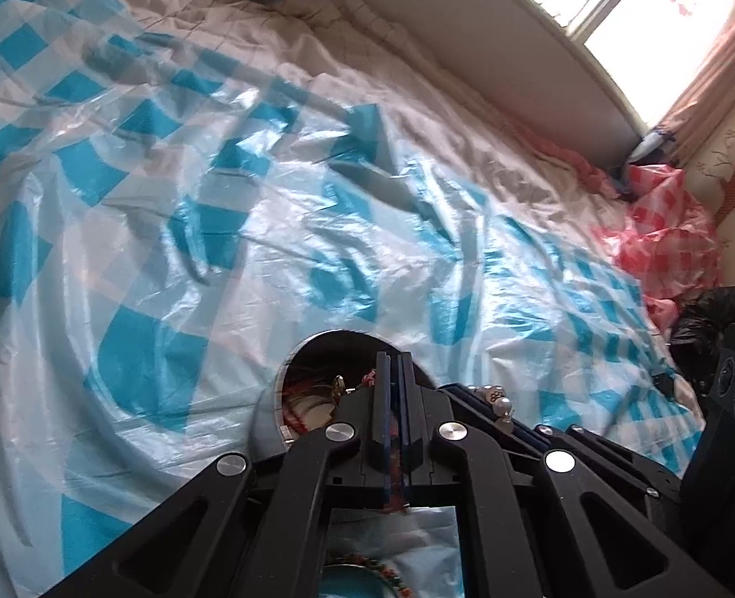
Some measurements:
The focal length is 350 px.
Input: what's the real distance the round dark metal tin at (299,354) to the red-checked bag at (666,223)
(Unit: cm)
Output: About 123.4 centimetres apart.
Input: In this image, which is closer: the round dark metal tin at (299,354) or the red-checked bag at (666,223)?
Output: Pretty sure it's the round dark metal tin.
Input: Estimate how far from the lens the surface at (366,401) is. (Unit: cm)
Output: About 9.9 centimetres from the camera.
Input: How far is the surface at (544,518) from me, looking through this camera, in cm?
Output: It's about 5.6 centimetres away.
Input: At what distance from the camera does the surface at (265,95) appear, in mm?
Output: Somewhere near 380 millimetres.
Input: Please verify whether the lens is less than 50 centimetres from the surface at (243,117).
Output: yes
